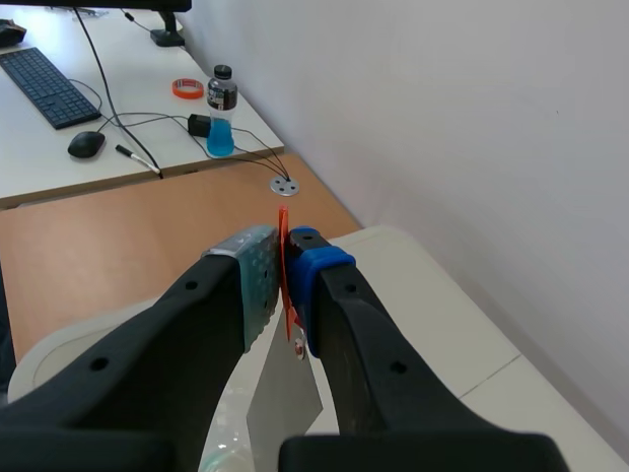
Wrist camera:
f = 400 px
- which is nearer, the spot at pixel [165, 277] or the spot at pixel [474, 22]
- Checking the spot at pixel [165, 277] against the spot at pixel [474, 22], the one with less depth is the spot at pixel [474, 22].
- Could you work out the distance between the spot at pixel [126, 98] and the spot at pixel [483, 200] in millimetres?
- The distance of the spot at pixel [126, 98] from the spot at pixel [483, 200] is about 981 mm.
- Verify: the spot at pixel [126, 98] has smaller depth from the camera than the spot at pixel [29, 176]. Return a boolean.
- False
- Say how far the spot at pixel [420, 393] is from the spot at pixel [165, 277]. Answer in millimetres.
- The spot at pixel [420, 393] and the spot at pixel [165, 277] are 754 mm apart.
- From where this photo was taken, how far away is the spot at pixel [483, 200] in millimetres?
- The range from the camera to the spot at pixel [483, 200] is 643 mm.
